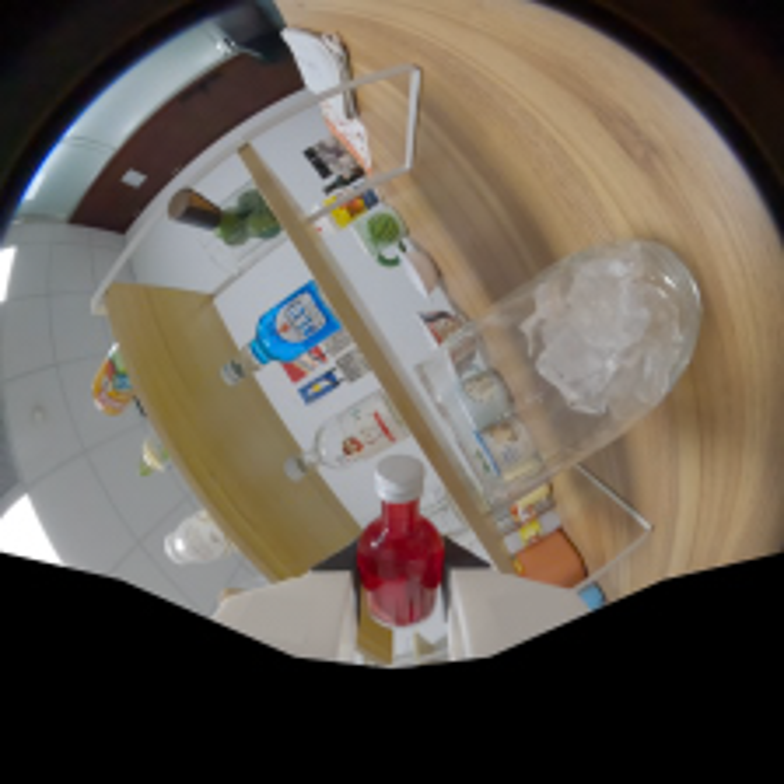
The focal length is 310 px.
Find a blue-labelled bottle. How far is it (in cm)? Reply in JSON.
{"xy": [299, 323], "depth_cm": 18.0}
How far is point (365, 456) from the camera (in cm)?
20.3
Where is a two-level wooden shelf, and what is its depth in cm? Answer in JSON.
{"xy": [341, 299], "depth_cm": 16.3}
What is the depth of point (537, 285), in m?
0.095
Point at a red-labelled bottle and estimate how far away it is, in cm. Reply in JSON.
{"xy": [358, 428], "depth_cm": 19.5}
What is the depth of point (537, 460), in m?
0.089
